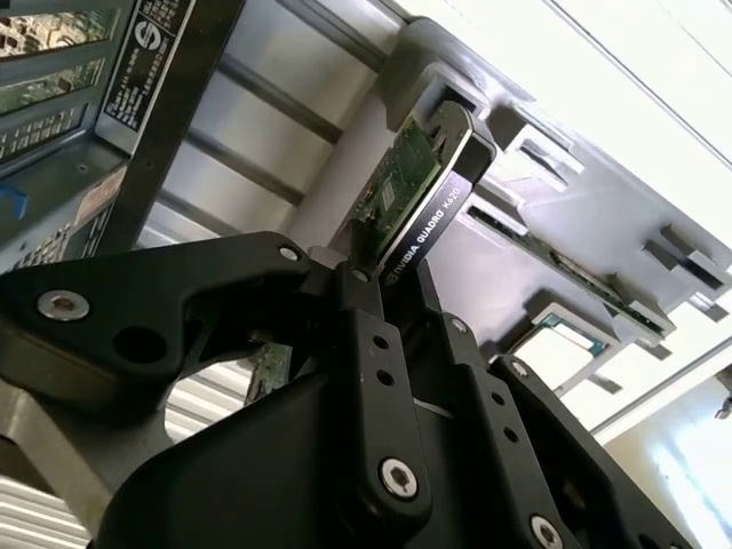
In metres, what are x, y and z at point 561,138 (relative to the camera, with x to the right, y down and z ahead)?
(0.092, -0.063, 0.211)

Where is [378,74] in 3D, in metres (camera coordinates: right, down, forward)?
(0.006, -0.088, 0.200)

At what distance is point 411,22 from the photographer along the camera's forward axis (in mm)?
190

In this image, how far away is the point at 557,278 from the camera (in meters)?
0.252

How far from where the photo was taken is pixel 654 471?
6.397 feet

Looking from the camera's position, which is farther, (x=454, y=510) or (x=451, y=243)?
(x=451, y=243)

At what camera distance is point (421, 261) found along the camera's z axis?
0.451 feet

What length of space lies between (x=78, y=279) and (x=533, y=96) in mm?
197

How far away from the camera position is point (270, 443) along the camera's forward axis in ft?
0.217

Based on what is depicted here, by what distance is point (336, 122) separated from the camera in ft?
0.704

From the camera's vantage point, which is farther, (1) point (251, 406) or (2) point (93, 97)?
(2) point (93, 97)

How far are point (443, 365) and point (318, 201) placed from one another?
14.5cm

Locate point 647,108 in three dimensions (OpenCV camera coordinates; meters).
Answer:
(0.131, -0.077, 0.207)

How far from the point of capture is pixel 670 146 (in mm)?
217

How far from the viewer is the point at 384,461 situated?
2.50 inches

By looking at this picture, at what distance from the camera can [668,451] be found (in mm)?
1875

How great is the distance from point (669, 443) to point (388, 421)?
2.278 m

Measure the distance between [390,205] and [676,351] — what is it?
252mm

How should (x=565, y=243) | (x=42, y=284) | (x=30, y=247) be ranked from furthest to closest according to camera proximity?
(x=565, y=243) > (x=30, y=247) > (x=42, y=284)

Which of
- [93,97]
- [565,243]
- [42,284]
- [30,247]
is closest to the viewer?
[42,284]

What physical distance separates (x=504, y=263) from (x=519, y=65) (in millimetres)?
100

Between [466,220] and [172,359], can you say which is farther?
[466,220]

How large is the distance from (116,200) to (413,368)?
175 mm
